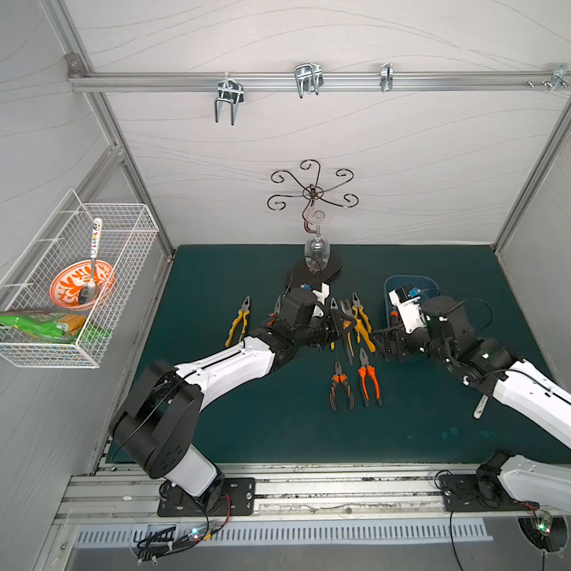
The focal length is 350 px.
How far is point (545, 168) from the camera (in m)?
1.013
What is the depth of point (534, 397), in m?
0.495
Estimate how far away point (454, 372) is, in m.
0.568
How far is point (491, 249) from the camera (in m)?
1.267
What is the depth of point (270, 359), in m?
0.613
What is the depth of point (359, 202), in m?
0.895
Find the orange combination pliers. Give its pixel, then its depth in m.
(365, 368), 0.929 m
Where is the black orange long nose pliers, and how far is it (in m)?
(339, 377), 0.920 m
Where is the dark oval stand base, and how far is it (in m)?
(334, 263), 1.166 m
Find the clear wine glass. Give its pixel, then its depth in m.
(316, 252), 0.982 m
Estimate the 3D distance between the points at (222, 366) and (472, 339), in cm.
41.7
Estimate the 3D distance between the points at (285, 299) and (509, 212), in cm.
90.0
